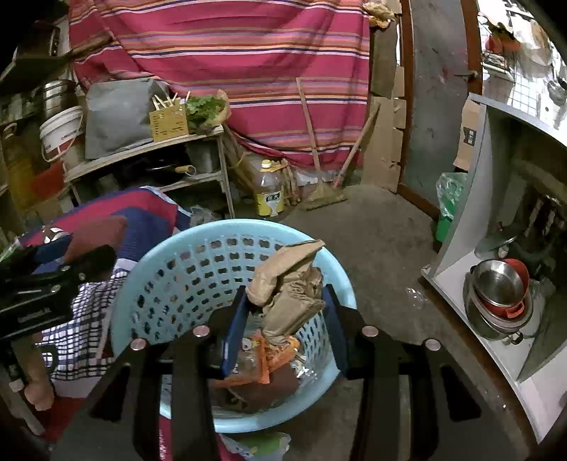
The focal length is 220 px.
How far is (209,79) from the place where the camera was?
35.23 inches

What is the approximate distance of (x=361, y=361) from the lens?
6.2 cm

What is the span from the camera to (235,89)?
0.989m

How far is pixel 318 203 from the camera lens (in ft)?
4.295

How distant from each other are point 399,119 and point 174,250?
1.540 metres

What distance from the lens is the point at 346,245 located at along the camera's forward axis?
1034mm

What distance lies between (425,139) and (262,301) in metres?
1.457

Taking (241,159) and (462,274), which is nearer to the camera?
(462,274)

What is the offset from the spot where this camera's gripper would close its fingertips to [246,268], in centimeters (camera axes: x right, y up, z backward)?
(-5.9, -1.7, -19.5)

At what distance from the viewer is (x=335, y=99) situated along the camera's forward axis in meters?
1.177

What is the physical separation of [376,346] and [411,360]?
0.016 meters

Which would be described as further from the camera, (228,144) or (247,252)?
(228,144)

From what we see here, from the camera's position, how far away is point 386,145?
1.356m

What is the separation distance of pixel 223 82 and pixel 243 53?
0.673ft

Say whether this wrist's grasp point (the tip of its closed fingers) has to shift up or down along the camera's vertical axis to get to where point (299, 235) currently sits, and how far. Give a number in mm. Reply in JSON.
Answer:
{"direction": "up", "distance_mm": 34}

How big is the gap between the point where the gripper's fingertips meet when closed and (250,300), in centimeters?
2.7

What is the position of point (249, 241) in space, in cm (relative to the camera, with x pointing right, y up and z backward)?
(-4.9, -1.2, -30.1)

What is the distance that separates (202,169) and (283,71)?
0.761 m

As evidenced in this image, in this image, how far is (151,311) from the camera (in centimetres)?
21.9

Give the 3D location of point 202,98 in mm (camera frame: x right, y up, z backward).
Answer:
(-380, 622, -816)

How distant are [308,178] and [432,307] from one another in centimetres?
105.1

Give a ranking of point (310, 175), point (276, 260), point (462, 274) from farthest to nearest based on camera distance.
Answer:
point (310, 175) > point (462, 274) > point (276, 260)

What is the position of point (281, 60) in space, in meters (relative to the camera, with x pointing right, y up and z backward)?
(-0.015, 0.979, -0.956)

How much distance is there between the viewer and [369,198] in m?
1.412

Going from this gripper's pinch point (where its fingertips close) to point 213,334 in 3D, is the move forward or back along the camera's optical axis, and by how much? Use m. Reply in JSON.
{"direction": "back", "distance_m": 0.056}

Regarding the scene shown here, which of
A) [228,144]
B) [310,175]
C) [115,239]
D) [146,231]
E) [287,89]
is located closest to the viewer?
[115,239]

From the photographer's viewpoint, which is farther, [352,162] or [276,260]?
[352,162]
